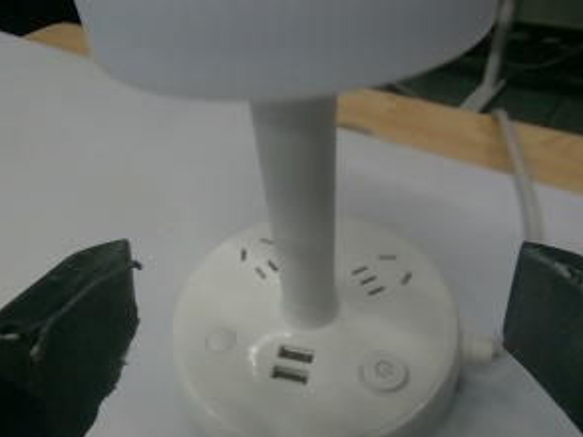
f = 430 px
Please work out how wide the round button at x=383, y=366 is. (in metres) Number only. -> 0.016
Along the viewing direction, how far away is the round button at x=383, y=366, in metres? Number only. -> 0.156
